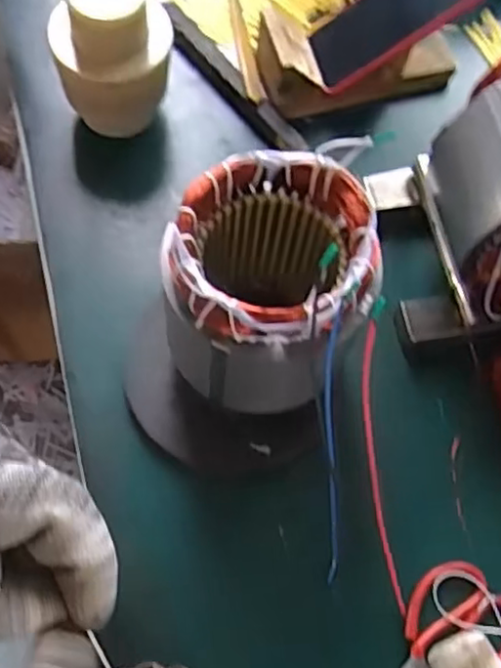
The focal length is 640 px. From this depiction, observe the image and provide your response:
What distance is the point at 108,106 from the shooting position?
656 millimetres

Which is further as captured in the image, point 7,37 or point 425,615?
point 7,37

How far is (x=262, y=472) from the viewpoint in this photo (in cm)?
55.1

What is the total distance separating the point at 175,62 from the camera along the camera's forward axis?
0.745 meters

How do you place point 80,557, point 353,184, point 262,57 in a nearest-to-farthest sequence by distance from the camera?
point 80,557 → point 353,184 → point 262,57

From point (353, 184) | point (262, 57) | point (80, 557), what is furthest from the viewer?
point (262, 57)

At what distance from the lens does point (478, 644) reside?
1.490ft

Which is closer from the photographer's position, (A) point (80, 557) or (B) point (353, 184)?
(A) point (80, 557)

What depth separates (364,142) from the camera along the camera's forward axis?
469 millimetres

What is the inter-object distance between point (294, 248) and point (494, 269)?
0.514 feet

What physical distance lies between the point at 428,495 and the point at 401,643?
12.4cm

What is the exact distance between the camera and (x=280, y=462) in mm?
549

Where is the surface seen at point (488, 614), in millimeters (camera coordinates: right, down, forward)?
(193, 230, 505)

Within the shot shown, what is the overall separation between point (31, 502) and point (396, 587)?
41.7cm

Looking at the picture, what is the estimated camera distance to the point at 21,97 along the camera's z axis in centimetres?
71.5

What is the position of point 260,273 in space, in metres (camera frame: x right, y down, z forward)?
(0.006, -0.045, 0.562)

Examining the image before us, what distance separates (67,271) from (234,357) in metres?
0.267

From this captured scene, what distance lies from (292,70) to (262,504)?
0.421m

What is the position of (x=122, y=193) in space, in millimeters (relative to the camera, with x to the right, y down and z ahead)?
(-135, -137, 694)

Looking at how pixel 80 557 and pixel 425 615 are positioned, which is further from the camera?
pixel 425 615

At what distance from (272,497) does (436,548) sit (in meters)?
0.141

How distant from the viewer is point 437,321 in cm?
61.5

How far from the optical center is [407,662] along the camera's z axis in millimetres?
478
